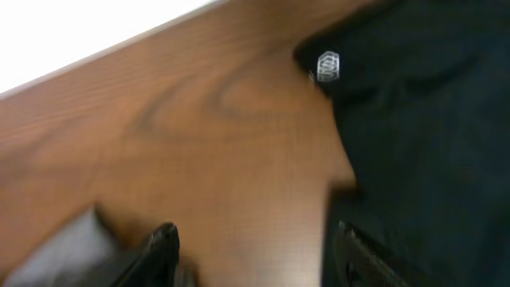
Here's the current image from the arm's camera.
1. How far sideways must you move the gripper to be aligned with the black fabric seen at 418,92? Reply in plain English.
In the left-right direction, the black fabric seen at 418,92 is displaced from the claw by 140 millimeters right.
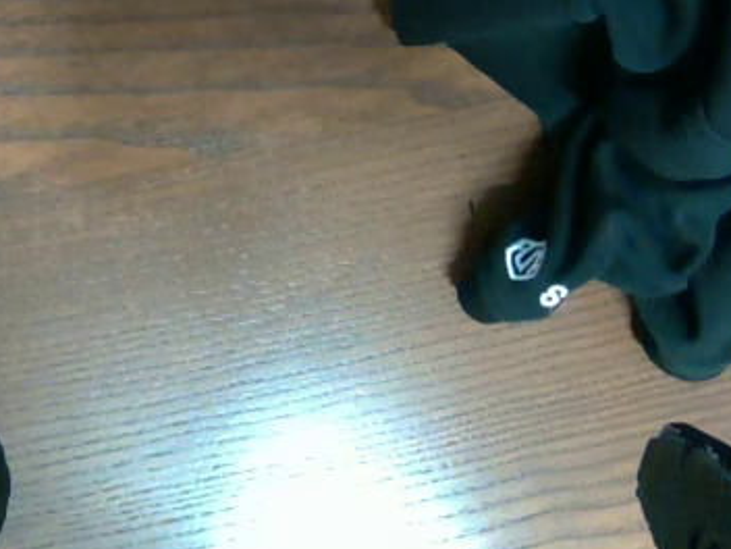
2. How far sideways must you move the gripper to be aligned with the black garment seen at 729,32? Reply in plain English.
In the left-right direction, the black garment seen at 729,32 is displaced from the claw by 109 millimeters right.
